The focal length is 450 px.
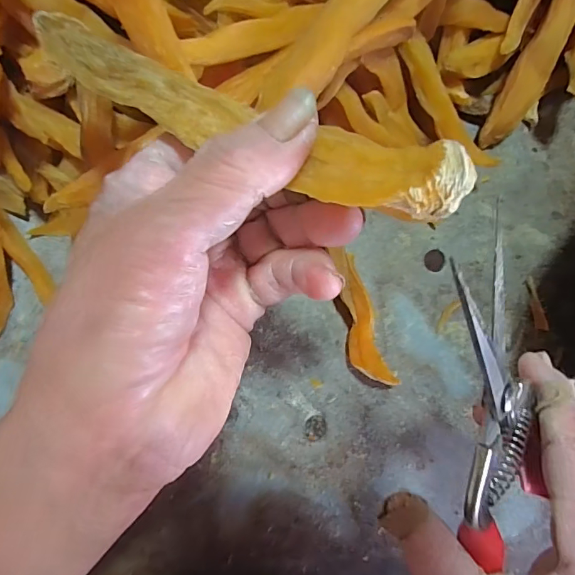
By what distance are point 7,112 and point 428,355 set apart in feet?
0.896

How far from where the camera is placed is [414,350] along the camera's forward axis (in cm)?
28.8

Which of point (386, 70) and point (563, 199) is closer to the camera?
point (386, 70)

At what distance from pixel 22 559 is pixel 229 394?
0.077 metres

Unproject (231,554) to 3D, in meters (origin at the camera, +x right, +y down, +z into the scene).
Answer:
(-0.032, 0.152, 0.257)

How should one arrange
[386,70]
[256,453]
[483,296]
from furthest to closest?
[483,296]
[256,453]
[386,70]

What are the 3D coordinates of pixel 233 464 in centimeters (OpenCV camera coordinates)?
(-3.2, 10.4, 26.3)

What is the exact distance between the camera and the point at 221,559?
0.839 ft

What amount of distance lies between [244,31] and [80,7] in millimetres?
79

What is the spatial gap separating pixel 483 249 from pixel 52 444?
274mm

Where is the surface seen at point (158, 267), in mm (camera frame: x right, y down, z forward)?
(-31, -5, 106)

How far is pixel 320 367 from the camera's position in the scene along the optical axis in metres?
0.278

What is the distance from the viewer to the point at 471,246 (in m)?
0.299

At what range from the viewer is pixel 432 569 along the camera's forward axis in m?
0.158

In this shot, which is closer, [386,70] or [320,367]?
[386,70]

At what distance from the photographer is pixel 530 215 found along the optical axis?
306mm

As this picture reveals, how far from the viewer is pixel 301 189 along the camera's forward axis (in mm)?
122

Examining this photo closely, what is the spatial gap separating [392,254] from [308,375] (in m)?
0.094

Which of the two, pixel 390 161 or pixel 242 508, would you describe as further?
pixel 242 508

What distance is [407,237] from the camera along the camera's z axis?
0.292m

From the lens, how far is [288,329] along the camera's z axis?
276 mm

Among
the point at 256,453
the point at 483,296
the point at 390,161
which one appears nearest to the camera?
the point at 390,161

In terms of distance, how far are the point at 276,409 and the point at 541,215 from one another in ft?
0.719
